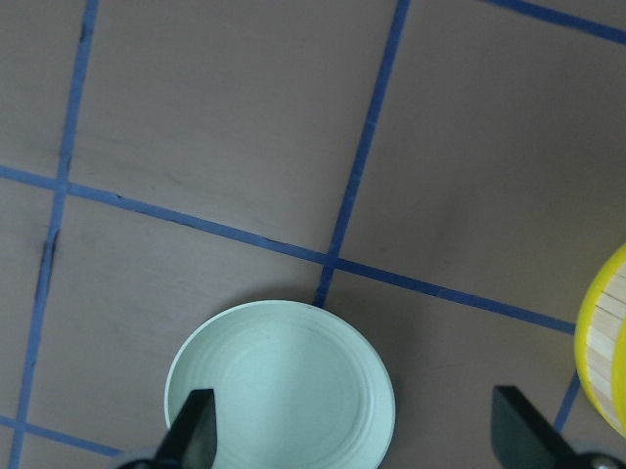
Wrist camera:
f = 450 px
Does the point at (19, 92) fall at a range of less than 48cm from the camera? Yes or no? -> yes
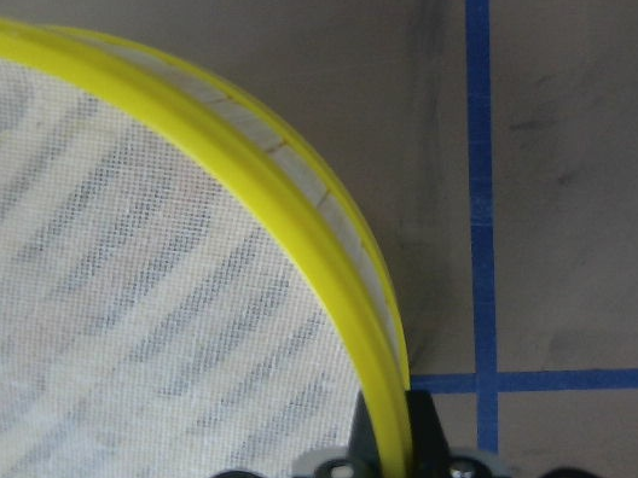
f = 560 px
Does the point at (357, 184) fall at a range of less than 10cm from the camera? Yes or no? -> no
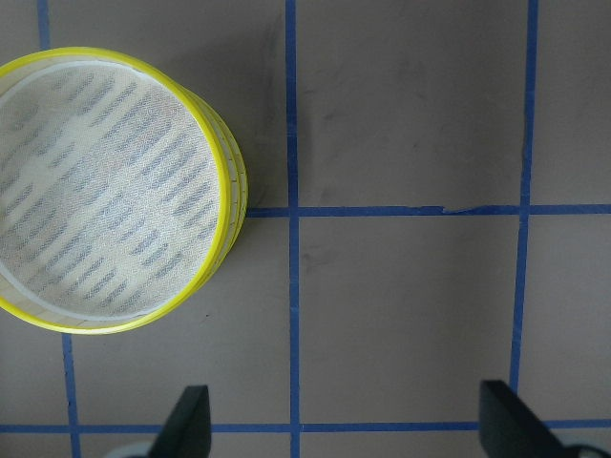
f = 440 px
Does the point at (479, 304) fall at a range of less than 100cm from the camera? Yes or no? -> yes
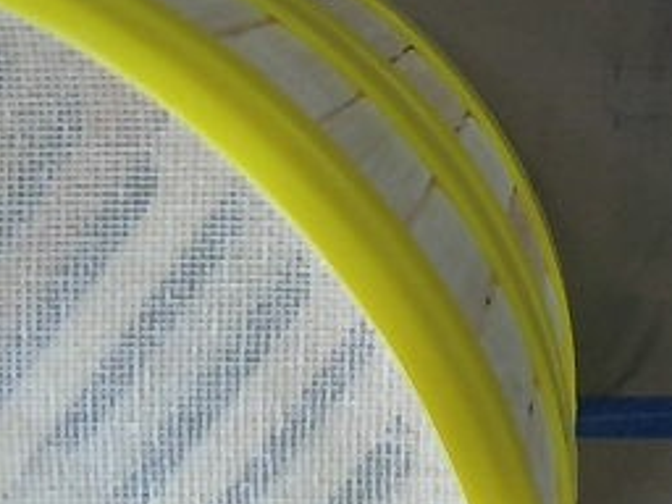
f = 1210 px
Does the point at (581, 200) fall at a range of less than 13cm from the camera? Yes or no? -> no
